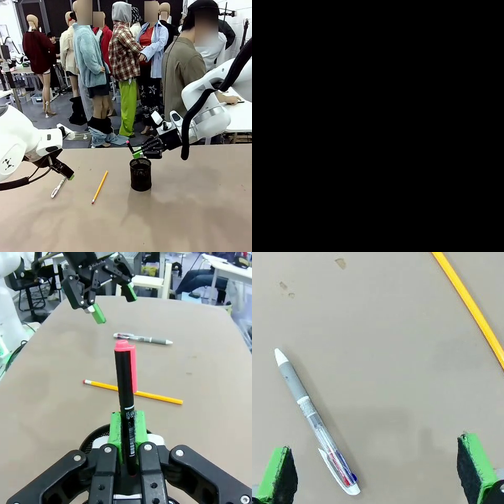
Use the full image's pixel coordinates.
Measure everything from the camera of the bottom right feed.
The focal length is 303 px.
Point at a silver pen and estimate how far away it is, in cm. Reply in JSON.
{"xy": [314, 422], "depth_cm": 24.8}
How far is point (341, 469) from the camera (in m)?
0.240
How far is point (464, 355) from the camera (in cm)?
24.2
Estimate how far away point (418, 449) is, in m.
0.240
